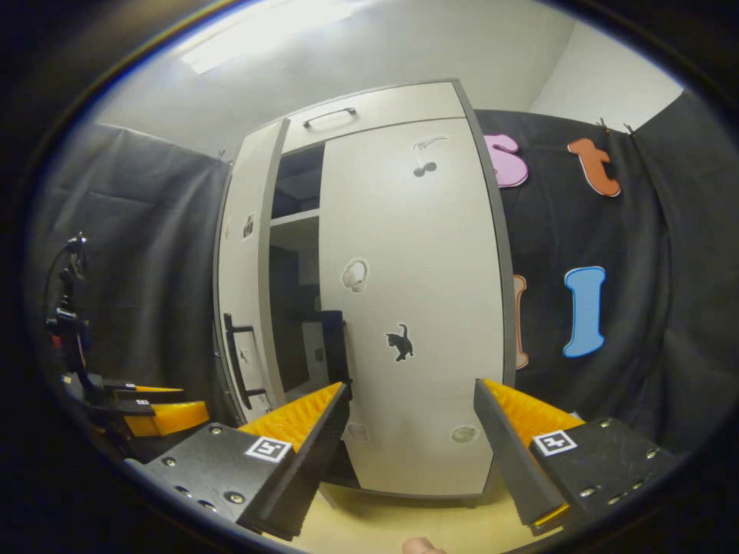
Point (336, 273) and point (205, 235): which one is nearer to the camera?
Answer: point (336, 273)
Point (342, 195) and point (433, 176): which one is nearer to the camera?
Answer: point (433, 176)
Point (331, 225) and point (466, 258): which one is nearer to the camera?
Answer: point (466, 258)
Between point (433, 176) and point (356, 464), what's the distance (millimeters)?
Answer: 548
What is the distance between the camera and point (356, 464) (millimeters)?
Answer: 322
